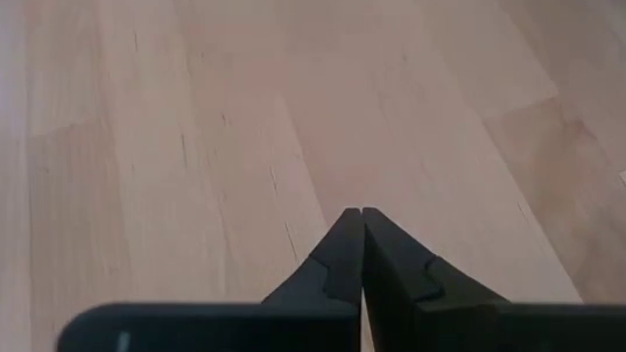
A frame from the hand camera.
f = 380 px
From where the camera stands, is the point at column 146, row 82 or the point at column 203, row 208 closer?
the point at column 203, row 208

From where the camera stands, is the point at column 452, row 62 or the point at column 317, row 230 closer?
the point at column 317, row 230

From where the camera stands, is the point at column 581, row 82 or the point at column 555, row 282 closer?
the point at column 555, row 282

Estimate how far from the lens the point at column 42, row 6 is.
25.6 cm

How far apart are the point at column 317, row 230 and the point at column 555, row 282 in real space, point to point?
10.9 cm

